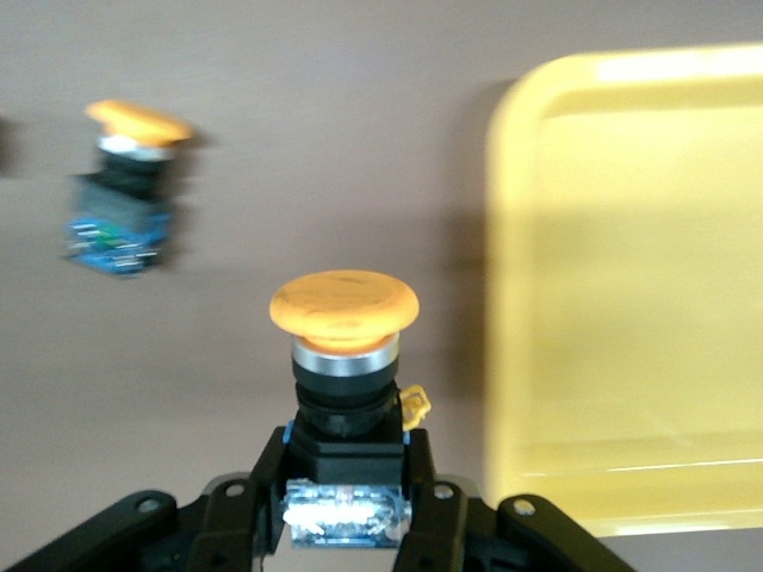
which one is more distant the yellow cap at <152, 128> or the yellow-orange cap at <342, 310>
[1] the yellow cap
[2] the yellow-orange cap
1
